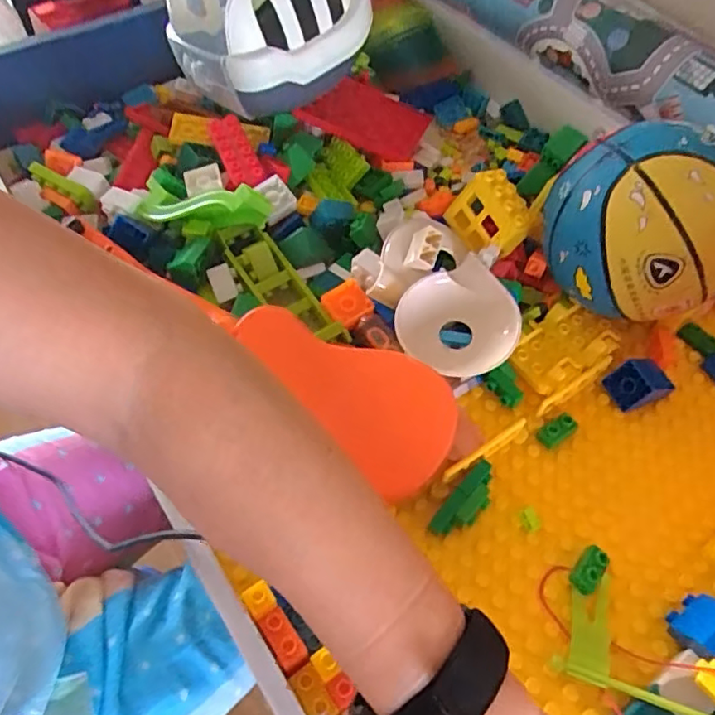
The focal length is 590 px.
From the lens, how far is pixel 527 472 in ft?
1.454

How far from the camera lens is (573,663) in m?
0.361

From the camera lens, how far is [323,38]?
0.548m

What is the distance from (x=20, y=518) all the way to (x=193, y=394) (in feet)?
1.270

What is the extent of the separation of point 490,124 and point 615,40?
0.529 ft

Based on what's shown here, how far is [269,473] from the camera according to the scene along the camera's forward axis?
0.222m

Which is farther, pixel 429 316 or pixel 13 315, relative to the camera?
pixel 429 316

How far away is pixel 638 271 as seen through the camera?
1.336 ft

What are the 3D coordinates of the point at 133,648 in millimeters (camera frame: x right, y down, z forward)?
(-178, 231, 470)

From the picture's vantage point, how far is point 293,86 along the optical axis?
1.795ft

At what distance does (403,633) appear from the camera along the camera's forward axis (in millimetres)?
219

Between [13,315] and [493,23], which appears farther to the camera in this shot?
[493,23]

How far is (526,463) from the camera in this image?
0.447m

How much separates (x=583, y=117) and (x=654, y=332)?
0.261 m

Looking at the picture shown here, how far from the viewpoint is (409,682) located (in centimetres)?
21.7

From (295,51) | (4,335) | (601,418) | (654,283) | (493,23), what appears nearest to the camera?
(4,335)

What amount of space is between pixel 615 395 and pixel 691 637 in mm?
180

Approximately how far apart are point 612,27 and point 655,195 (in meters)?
0.250

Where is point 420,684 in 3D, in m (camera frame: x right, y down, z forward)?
(0.023, 0.120, 0.217)

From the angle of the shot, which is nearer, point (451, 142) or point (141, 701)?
point (141, 701)

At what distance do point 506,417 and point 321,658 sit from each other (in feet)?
0.735

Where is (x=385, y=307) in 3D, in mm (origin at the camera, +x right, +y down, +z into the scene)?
(23, -41, 484)

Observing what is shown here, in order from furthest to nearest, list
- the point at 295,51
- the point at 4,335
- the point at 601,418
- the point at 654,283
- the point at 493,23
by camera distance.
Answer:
the point at 493,23 → the point at 295,51 → the point at 601,418 → the point at 654,283 → the point at 4,335
